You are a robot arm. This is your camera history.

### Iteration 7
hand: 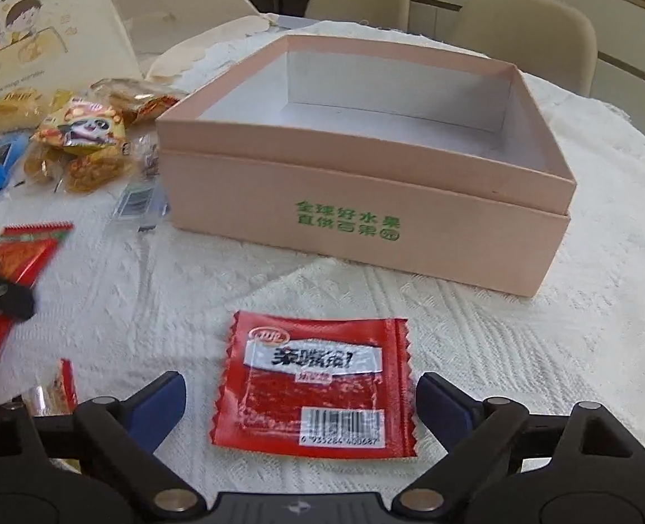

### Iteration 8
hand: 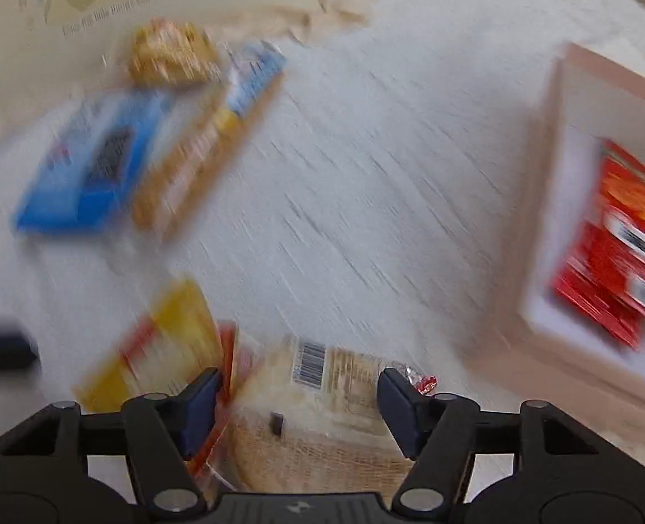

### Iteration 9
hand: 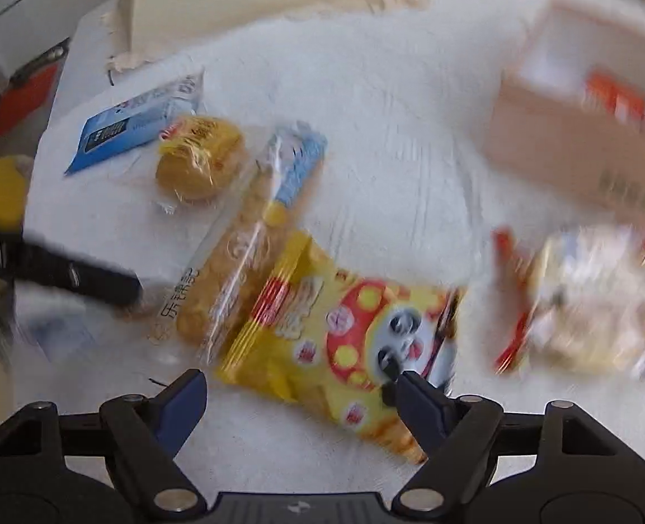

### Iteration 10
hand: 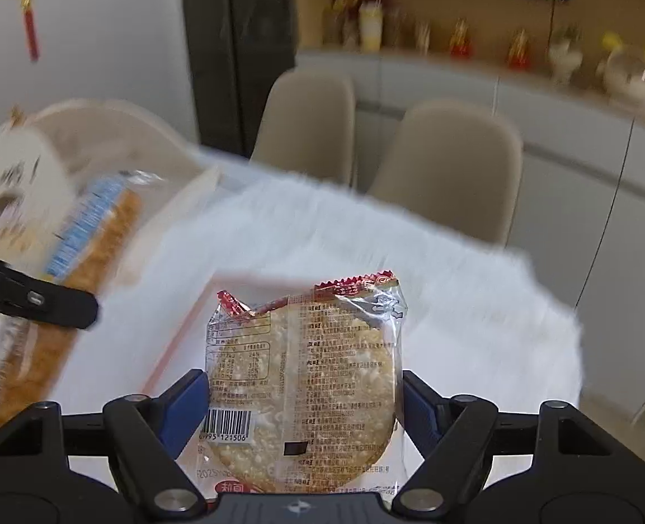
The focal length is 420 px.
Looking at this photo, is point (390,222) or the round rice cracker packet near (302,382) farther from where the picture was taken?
Point (390,222)

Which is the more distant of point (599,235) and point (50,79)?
Point (50,79)

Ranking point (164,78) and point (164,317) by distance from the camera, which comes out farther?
Point (164,78)

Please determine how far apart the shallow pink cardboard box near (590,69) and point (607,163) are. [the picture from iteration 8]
6.4 cm

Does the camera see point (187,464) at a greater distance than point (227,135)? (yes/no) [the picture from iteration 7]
No

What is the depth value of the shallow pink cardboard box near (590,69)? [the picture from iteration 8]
21.1 cm

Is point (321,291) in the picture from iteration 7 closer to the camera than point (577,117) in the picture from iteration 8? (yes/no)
Yes

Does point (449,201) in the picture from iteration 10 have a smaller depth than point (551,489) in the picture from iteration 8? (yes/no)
No

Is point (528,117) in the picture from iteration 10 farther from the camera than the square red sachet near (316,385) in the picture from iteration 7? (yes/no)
Yes

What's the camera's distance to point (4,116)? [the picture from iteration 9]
239.1 cm

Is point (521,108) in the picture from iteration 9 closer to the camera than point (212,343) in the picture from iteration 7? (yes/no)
No

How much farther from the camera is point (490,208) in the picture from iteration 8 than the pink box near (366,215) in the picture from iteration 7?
3.9 cm

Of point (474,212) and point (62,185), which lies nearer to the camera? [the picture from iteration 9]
Point (474,212)

